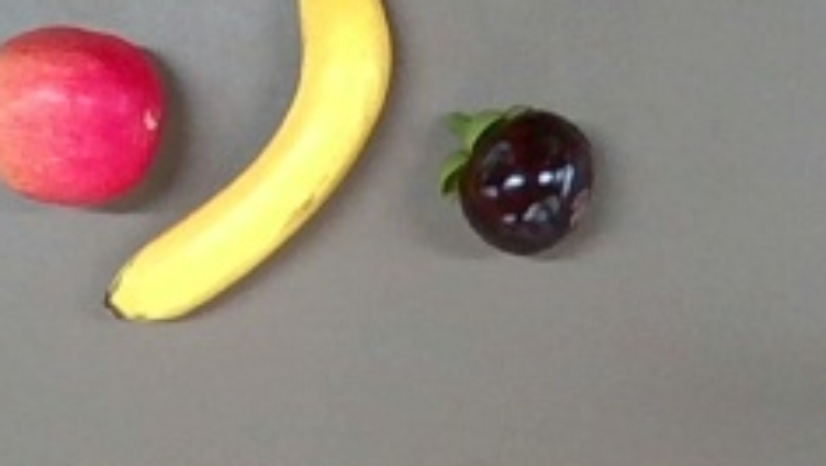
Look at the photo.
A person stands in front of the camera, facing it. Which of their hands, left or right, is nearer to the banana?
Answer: right
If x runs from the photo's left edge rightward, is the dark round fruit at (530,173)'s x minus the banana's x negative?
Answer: no
